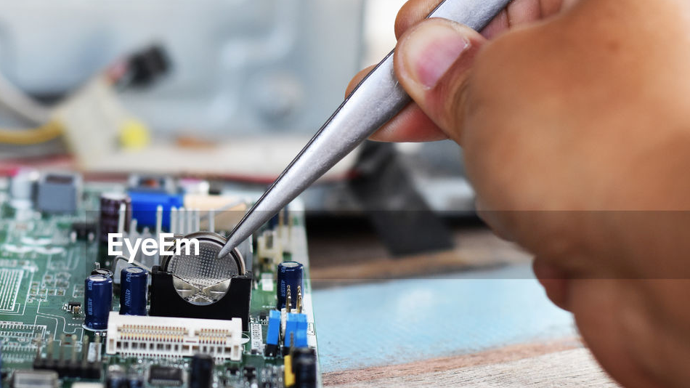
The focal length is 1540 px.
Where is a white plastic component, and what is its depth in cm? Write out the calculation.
Position in the image: (173, 336)
Opposite edges: (106, 334), (242, 339)
Span in pixels = √((242 − 106)² + (339 − 334)²) = 136 px
Real span ≈ 3.0 cm
Depth = focal length × real span / span in pixels = 1540 × 3.0 / 136 = 34.0 cm
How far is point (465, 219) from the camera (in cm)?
48.4
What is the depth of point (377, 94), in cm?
32.7
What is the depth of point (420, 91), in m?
0.319
